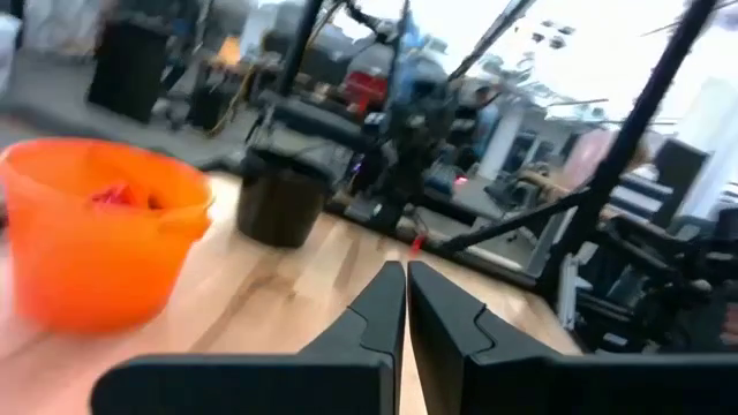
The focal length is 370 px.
Prompt: Kindly provide the distance between the point at 39,85 and the point at 477,212. In cm, please.
Response: approximately 485.4 centimetres

Prompt: What distance is there between the point at 397,279 and the point at 125,45? In cm, please.
Response: approximately 483.7 centimetres

Prompt: How far is the point at 383,315 from me, looking through this camera? In cm, please.
Response: approximately 7.1 centimetres

Prompt: Tell me the distance from the camera to the point at 422,175. In cm, please.
Response: approximately 72.9 centimetres

Prompt: Taking the point at 125,45 as the closer one, how much farther is the point at 527,61? In cm, please.
Response: approximately 63.8 centimetres

Prompt: Which has the lower depth value, the point at 477,212 or the point at 39,85?
Response: the point at 477,212

